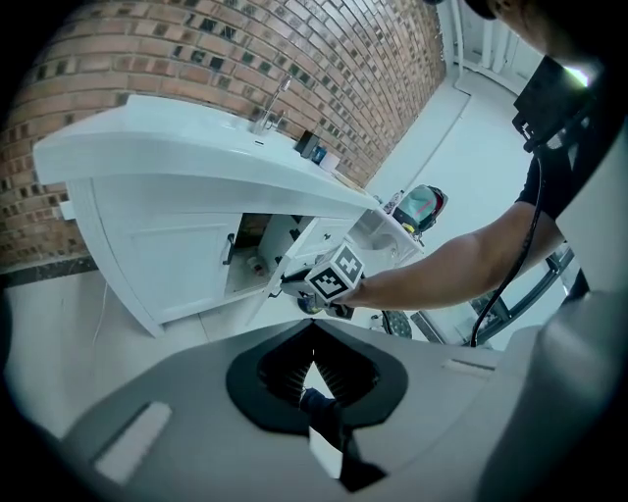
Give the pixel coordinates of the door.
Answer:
(291, 255)

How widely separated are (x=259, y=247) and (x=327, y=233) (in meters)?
0.413

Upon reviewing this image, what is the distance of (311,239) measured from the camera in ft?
2.107

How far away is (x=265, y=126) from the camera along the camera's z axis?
1.653 feet

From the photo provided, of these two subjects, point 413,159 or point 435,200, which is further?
point 413,159

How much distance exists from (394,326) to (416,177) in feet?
4.657

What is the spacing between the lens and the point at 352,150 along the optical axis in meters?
1.020

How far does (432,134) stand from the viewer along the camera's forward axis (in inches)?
41.18

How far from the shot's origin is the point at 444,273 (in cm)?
19.2

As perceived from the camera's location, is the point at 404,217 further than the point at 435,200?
Yes

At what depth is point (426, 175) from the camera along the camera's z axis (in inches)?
46.66

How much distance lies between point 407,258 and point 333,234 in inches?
26.85

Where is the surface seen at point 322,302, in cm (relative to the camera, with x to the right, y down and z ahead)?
(1.5, 10.4, 28.0)

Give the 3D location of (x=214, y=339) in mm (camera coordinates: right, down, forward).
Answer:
(-496, 448, 585)

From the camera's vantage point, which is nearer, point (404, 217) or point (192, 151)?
point (192, 151)

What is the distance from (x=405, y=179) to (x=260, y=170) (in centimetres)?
160.4

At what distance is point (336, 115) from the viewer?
0.695 m

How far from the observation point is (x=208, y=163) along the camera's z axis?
16.5 cm
